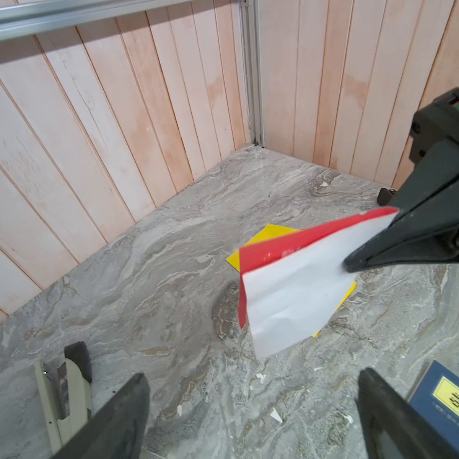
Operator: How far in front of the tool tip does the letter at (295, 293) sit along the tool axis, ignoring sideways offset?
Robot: Looks like 0.066 m.
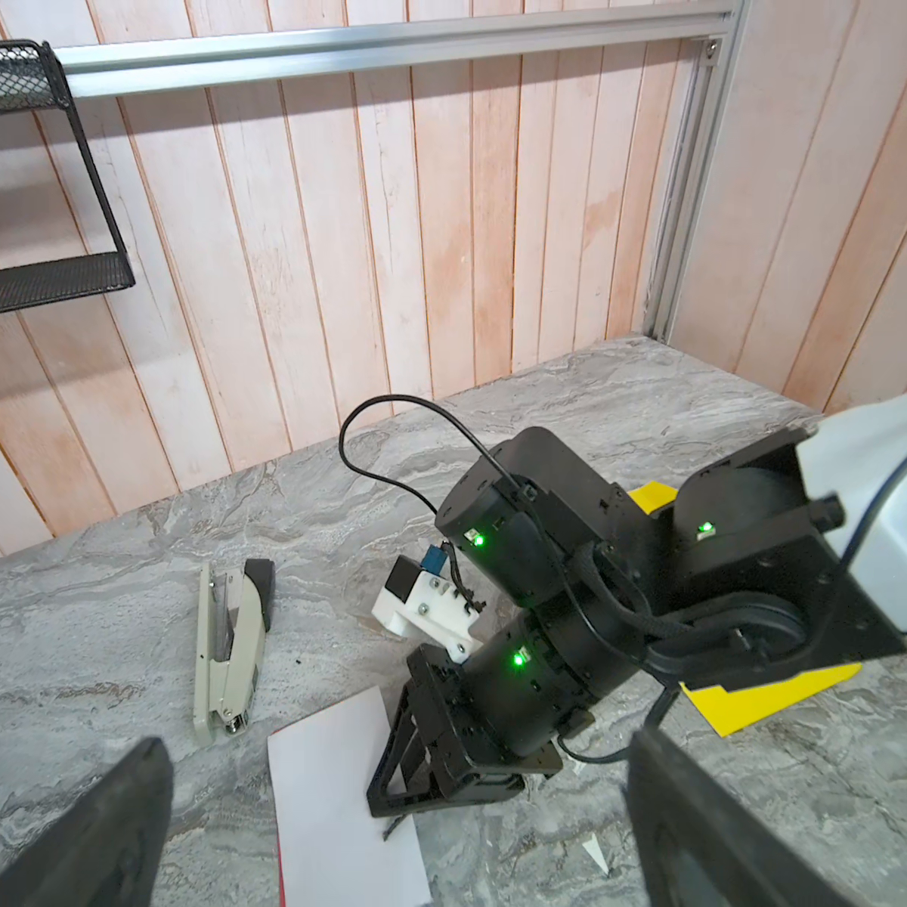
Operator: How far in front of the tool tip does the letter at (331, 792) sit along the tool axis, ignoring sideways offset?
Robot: Looks like 0.149 m.
